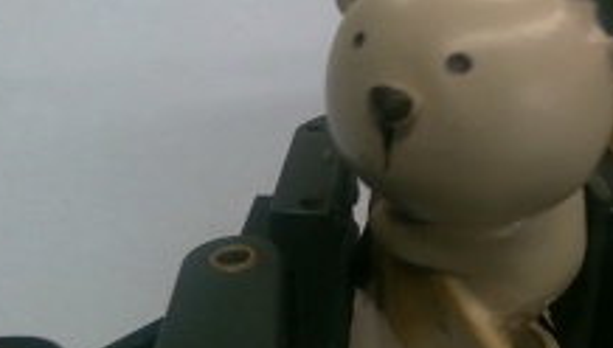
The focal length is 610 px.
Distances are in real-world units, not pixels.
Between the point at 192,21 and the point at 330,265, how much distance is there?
135mm

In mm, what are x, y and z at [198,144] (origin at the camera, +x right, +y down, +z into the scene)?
(-28, -8, 167)

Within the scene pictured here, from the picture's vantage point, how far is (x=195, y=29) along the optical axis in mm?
190

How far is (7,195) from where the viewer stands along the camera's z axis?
15.8 cm

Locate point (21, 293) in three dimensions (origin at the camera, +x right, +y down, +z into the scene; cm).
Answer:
(-6.3, 2.6, 14.4)

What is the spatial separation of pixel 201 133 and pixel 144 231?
0.03m

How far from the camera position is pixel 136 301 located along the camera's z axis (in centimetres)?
14.3

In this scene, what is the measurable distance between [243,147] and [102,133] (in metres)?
0.04

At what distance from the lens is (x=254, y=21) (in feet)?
0.63

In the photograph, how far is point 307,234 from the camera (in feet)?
0.25

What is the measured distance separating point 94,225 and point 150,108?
0.04 meters

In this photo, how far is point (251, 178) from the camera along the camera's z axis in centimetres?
16.2

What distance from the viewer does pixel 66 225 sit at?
153 mm

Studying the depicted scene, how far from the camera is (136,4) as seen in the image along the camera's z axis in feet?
0.64

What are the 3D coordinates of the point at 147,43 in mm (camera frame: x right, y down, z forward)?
(-47, -39, 187)

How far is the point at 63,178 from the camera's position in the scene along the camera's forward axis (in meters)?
0.16
